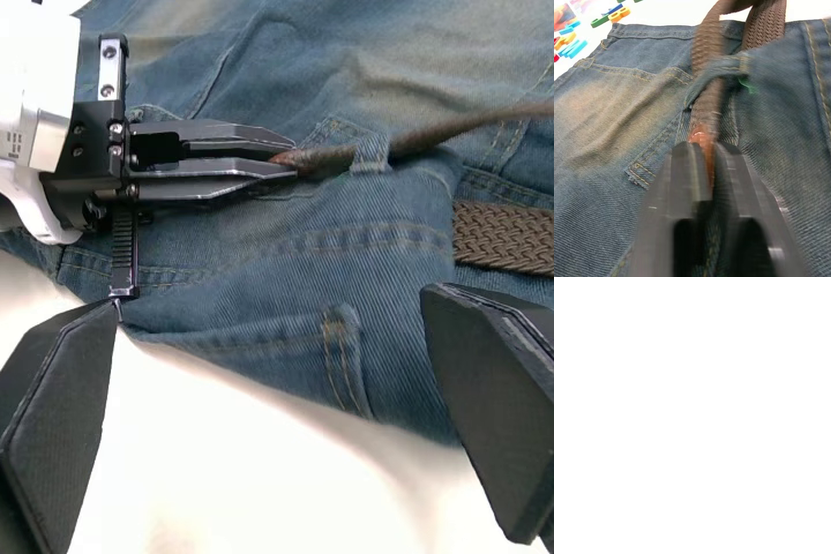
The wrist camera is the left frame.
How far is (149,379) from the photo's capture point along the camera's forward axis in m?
0.197

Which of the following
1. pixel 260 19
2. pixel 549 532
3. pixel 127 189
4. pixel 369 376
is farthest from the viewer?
pixel 260 19

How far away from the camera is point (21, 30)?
0.462 feet

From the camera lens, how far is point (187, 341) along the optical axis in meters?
0.188

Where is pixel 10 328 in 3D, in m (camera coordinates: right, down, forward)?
(-0.152, 0.029, 0.243)

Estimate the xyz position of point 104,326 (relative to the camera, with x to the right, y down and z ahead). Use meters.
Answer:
(-0.036, 0.010, 0.091)

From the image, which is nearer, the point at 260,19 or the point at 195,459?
the point at 195,459

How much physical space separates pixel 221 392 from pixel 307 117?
157 mm

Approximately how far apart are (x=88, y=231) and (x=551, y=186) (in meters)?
0.210

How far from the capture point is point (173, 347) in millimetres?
202

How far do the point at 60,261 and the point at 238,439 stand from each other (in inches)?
5.58

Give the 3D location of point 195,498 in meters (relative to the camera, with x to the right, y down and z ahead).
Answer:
(-0.031, 0.083, 0.165)

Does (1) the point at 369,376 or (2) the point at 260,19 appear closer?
(1) the point at 369,376

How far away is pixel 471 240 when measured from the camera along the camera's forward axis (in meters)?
0.169

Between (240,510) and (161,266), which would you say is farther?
(161,266)

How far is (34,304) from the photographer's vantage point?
24.7cm

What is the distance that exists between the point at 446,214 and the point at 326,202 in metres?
0.045

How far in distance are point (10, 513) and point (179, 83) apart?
30.5 centimetres

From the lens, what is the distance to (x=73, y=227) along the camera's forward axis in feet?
0.714

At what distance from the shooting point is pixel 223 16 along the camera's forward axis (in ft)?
1.132

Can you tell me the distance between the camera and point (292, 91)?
0.266 meters

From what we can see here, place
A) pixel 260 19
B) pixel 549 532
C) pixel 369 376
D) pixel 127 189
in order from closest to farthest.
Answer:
pixel 549 532
pixel 369 376
pixel 127 189
pixel 260 19

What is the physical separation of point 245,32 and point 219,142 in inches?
5.11
